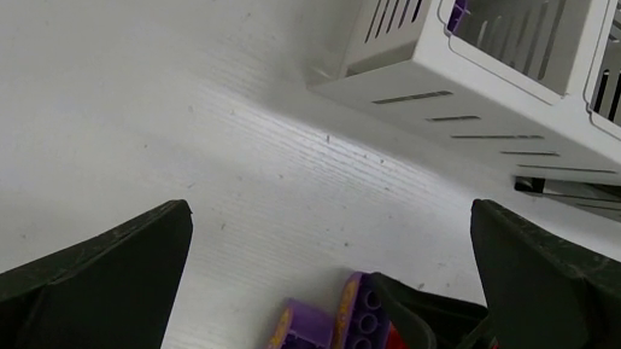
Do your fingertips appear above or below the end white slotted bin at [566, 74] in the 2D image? below
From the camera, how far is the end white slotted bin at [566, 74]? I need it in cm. around 23.2 cm
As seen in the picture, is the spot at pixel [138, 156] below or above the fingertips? above
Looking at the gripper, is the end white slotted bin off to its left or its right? right
